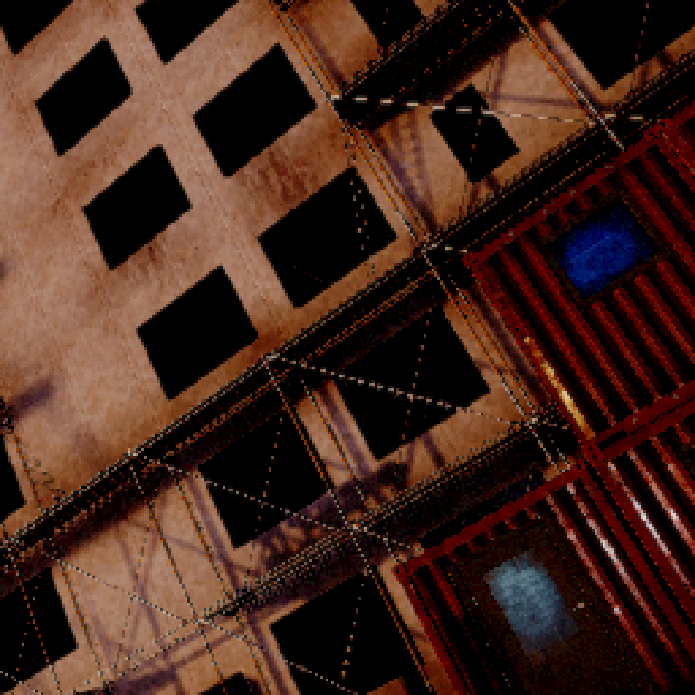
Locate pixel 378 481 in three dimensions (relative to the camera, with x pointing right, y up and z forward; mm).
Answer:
(629, -2867, 18648)

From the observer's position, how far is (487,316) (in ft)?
59.9

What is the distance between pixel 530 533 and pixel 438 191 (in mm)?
11069

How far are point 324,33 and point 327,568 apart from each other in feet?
41.0

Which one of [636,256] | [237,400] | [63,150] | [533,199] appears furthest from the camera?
[63,150]

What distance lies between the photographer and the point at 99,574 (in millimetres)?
21179

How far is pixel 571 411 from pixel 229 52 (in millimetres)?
15849

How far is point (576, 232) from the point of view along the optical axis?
9737 millimetres

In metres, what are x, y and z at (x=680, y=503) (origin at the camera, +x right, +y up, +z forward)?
(3.29, -1.55, 8.90)

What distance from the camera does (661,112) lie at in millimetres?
17481

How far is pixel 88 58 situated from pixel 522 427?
1645 centimetres

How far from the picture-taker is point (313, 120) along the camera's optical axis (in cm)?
2063

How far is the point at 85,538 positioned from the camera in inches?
846

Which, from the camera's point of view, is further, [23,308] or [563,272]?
[23,308]

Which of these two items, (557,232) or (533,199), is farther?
(533,199)

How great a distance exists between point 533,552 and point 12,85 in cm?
2193

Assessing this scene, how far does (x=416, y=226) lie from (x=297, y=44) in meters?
4.79

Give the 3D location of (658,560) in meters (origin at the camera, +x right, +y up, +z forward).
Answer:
(3.06, -2.11, 8.84)

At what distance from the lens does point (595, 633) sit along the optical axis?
9.03m

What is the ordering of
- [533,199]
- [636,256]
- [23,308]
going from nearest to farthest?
[636,256] → [533,199] → [23,308]

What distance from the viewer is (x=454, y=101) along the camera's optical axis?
19513 millimetres

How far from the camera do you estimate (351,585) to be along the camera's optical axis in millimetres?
24358

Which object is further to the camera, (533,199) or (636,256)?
(533,199)
